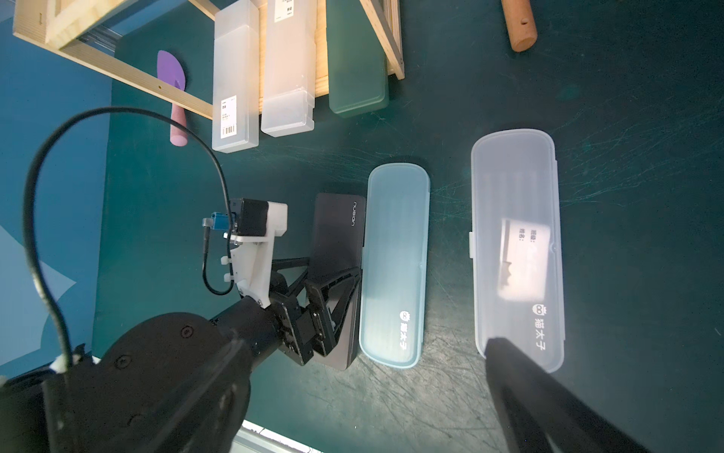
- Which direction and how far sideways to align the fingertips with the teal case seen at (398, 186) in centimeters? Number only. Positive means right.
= +4.1
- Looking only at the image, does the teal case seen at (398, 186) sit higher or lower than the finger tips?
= higher
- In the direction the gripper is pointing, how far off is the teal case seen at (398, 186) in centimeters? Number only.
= 22.1
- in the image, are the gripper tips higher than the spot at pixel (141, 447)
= yes
